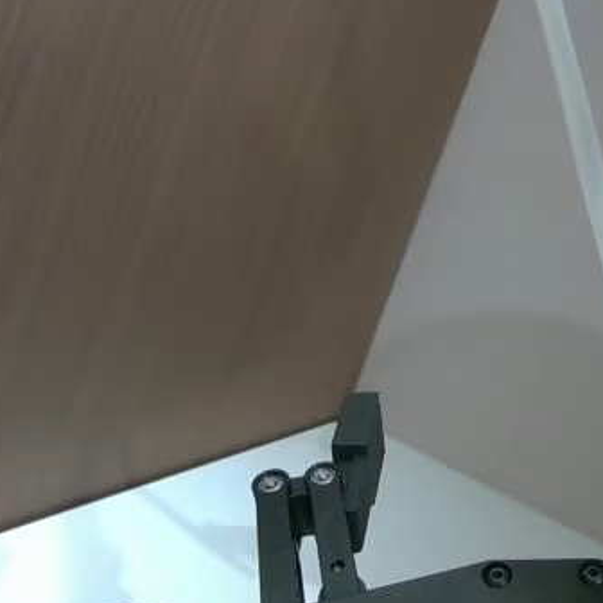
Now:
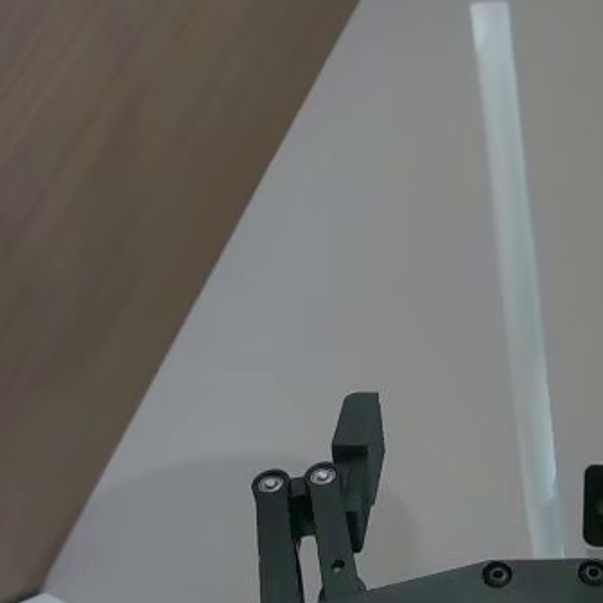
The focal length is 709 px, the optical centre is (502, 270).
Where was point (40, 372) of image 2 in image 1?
[319, 244]
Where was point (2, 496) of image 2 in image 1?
[308, 339]
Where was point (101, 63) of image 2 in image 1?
out of view
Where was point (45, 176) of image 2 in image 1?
[298, 87]
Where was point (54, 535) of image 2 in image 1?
[349, 372]
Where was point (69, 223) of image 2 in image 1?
[321, 123]
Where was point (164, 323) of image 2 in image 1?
[407, 201]
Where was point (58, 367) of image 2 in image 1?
[331, 240]
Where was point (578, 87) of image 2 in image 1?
out of view
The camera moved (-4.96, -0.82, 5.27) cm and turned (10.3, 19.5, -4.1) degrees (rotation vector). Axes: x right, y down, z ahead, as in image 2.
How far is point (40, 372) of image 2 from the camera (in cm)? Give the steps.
Same point in image 1: (319, 244)
Lens distortion: too large to triangulate
Estimated depth ≈ 56.4 cm
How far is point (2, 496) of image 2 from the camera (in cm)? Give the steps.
Same point in image 1: (308, 339)
Lens distortion: too large to triangulate
Estimated depth ≈ 59.0 cm
